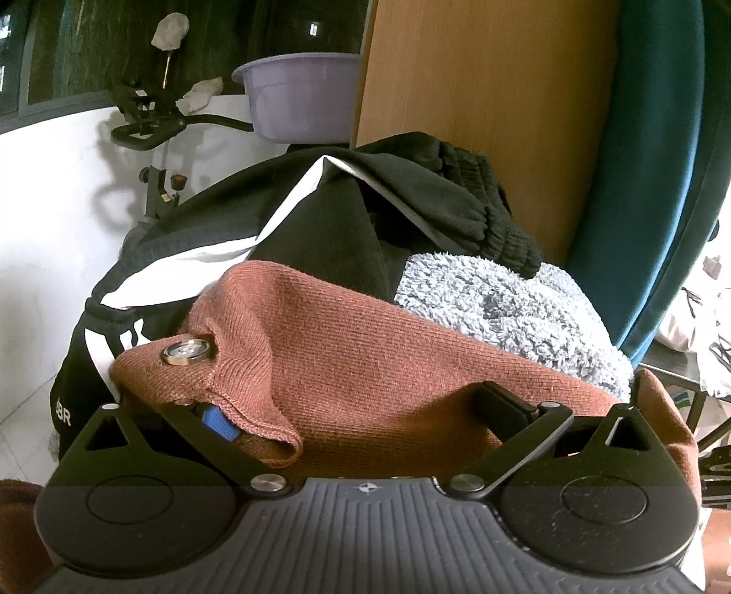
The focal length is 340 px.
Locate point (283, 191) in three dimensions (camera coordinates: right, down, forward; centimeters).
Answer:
(-4.5, -5.9, 17.4)

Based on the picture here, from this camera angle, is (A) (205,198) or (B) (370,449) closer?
(B) (370,449)

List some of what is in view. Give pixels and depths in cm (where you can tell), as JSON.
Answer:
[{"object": "rust-brown knit garment", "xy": [366, 347], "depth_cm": 12.1}, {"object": "grey fluffy garment", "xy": [512, 311], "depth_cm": 17.7}, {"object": "metal button", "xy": [188, 352]}, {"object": "purple basin", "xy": [302, 96], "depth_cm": 56.6}, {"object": "wooden panel", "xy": [480, 114], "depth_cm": 31.2}, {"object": "exercise bike", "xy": [151, 128]}]

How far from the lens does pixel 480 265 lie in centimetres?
19.6

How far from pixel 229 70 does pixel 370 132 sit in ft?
4.09

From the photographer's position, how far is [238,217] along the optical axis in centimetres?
16.5

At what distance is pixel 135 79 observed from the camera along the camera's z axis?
750 millimetres

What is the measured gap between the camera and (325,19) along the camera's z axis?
1030mm

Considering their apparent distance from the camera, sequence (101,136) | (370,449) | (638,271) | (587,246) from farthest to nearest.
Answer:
(101,136) → (587,246) → (638,271) → (370,449)

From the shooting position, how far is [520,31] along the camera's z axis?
0.25 meters

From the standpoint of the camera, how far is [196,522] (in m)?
0.04

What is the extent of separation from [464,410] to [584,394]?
5.2cm

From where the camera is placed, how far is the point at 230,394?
10.1cm

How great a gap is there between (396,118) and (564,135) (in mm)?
190

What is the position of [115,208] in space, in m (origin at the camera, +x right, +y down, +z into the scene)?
(-1.000, -0.370, 1.046)

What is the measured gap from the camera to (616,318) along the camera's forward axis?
28.8 cm

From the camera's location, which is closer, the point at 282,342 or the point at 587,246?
the point at 282,342

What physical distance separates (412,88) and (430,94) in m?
0.02
